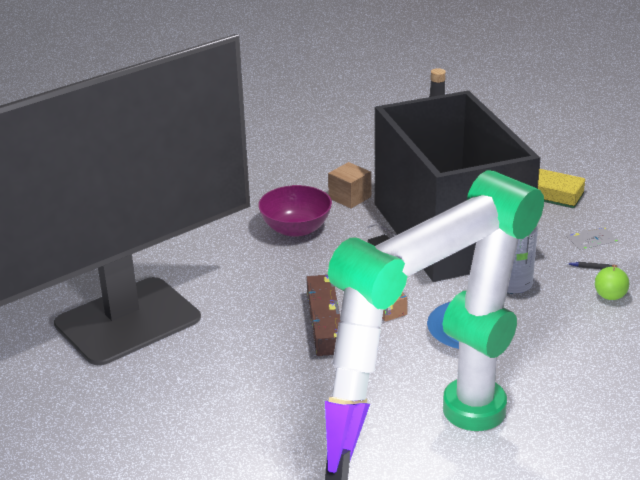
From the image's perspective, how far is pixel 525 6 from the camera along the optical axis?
3.23 meters

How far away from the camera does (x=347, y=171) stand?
231.8cm

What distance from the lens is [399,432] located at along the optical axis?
175.0cm

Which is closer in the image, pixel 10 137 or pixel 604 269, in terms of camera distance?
pixel 10 137

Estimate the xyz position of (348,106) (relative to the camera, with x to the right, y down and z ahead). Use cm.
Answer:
(6.8, -31.7, 271.3)

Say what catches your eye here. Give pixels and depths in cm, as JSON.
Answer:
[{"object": "card", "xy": [592, 238], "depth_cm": 219.9}, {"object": "cube", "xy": [349, 185], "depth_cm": 228.6}]

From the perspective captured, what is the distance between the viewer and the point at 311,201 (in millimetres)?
2285

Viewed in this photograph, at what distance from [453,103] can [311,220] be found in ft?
1.22

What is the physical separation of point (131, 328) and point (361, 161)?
0.73 meters

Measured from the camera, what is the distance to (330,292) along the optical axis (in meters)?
2.00

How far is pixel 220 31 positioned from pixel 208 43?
1.29 meters

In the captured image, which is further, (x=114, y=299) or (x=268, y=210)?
(x=268, y=210)

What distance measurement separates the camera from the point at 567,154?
248.7 cm

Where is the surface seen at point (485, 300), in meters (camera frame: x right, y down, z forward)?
(0.239, 0.087, 1.648)

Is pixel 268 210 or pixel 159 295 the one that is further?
pixel 268 210

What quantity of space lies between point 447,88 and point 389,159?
661mm

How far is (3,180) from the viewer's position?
68.12 inches

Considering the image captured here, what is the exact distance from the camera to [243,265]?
214.9 cm
